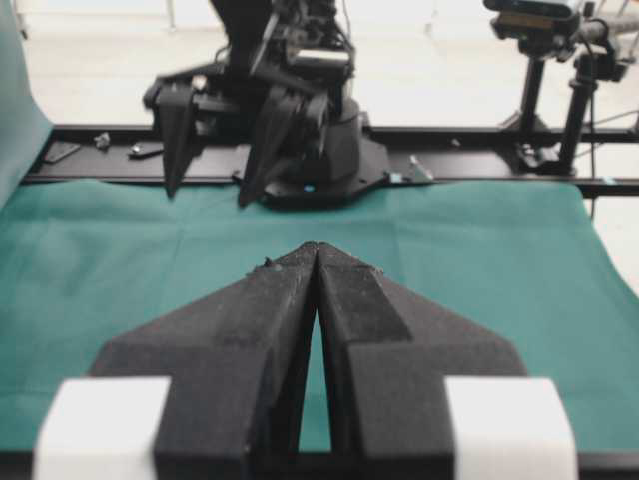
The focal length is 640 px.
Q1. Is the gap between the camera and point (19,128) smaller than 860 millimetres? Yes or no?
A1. Yes

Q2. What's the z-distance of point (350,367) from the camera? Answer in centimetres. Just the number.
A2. 6.0

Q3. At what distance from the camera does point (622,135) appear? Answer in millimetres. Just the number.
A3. 860

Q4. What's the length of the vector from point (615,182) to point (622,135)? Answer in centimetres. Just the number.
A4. 16.0

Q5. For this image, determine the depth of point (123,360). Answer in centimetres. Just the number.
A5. 6.0

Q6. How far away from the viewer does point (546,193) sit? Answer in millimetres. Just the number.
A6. 672

